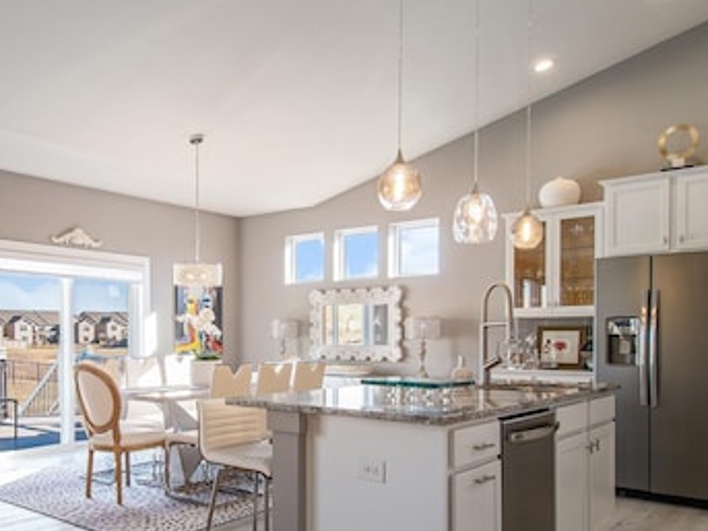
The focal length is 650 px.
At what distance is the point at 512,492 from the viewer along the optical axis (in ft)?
8.69

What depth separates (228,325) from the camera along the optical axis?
8159 mm

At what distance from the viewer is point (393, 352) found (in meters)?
7.00

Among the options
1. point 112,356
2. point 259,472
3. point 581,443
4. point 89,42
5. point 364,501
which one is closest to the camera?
point 364,501

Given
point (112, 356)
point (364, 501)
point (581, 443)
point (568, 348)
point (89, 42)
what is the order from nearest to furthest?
1. point (364, 501)
2. point (581, 443)
3. point (89, 42)
4. point (568, 348)
5. point (112, 356)

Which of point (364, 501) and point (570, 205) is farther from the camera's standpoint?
point (570, 205)

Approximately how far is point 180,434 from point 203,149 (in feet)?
8.83

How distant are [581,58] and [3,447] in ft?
20.6

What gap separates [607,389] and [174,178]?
4.58 metres

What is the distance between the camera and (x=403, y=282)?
708cm

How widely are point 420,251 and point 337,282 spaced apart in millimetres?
1078

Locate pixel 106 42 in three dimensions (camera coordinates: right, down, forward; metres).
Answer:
(-1.57, -1.39, 4.05)

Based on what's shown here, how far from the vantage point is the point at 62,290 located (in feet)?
21.0

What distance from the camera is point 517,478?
269 cm

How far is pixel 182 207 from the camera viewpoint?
7.72 m

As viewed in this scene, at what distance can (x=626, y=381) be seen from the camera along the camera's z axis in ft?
16.4

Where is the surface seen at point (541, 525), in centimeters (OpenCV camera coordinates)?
(81, 114, 286)

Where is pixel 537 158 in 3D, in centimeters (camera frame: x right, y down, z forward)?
(162, -94, 631)

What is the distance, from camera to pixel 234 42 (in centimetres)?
439

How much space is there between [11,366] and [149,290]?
178 centimetres

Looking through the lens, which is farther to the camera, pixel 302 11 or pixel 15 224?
pixel 15 224

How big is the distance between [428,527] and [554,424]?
1.03 metres

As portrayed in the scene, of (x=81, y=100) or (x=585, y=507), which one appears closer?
(x=585, y=507)
